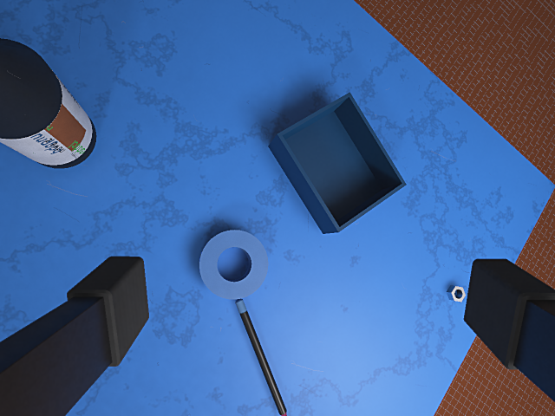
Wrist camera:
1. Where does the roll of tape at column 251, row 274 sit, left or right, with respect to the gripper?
left
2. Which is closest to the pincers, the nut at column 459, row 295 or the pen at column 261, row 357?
the pen
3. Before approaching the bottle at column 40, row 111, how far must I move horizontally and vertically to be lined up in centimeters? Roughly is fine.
left: 16 centimetres and up: 5 centimetres
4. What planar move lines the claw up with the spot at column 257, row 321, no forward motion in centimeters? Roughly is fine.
left: 3 centimetres and down: 15 centimetres
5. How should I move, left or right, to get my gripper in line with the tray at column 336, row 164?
right
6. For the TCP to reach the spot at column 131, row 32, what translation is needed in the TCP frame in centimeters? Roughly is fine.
left: 15 centimetres, up: 12 centimetres and forward: 29 centimetres
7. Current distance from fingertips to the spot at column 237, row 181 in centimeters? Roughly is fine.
~27 centimetres
